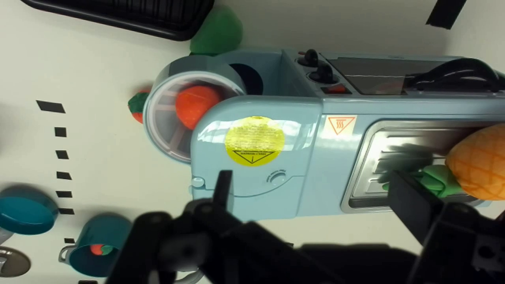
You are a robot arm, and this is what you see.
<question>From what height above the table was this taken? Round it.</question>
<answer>18in</answer>
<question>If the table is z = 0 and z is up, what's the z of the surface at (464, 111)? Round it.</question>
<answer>8in</answer>
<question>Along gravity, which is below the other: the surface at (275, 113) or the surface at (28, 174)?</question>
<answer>the surface at (28, 174)</answer>
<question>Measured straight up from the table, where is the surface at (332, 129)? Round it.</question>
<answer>8in</answer>
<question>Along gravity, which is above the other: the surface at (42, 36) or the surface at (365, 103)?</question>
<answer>the surface at (365, 103)</answer>
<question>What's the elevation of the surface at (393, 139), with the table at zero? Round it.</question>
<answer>8in</answer>
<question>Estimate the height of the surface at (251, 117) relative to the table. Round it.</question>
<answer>8in</answer>
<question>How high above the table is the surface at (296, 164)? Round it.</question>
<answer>8in</answer>
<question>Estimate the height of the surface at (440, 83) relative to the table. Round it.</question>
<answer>7in</answer>
